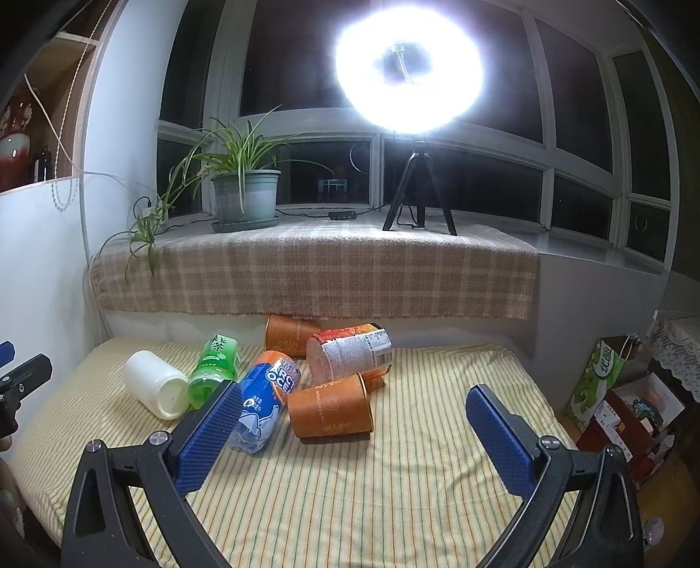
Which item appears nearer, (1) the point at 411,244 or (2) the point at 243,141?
(1) the point at 411,244

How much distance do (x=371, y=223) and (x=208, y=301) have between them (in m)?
0.35

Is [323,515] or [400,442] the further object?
[400,442]

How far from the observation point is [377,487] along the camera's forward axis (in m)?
0.22

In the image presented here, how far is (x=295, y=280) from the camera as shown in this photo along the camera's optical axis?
0.42 metres

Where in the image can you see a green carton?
[598,380]

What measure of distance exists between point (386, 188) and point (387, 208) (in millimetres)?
95

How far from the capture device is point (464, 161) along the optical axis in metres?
1.02

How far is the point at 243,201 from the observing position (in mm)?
449

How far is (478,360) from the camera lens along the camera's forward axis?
40.8 cm

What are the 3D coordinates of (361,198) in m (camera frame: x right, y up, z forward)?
(0.034, 0.461, 1.121)

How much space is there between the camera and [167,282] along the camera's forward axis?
1.367 ft

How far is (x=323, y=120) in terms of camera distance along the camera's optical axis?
0.93 metres

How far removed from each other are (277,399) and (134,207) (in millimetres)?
690

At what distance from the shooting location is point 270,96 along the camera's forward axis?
89.9 centimetres

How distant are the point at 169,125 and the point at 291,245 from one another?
0.75m

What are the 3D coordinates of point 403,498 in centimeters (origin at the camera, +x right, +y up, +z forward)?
(4.9, -19.1, 21.0)

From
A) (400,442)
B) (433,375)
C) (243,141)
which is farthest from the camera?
(243,141)
